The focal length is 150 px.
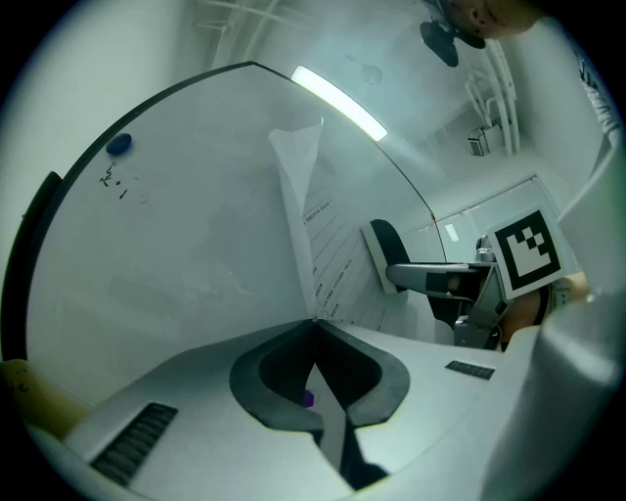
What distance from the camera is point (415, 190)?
688 mm

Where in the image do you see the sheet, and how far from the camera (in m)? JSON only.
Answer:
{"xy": [329, 245], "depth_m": 0.173}

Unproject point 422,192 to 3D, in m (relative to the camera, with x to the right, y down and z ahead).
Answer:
(1.955, -1.018, 2.192)

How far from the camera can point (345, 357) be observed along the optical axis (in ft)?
0.232

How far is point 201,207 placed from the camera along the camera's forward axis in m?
0.121

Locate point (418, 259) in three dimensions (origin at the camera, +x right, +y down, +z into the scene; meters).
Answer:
(0.298, 0.030, 0.366)

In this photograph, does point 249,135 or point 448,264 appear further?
point 249,135

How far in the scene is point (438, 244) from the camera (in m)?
0.675

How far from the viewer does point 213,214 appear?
12.4cm

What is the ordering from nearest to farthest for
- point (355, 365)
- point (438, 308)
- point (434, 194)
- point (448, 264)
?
point (355, 365), point (448, 264), point (438, 308), point (434, 194)

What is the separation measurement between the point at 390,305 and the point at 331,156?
278 millimetres

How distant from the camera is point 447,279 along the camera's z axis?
112 millimetres

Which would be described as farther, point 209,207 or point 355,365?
point 209,207

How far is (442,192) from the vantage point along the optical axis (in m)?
1.871

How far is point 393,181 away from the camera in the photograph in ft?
1.496

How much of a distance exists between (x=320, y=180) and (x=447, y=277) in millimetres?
194

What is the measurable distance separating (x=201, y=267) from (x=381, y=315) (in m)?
0.225

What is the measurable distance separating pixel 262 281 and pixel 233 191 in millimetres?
95
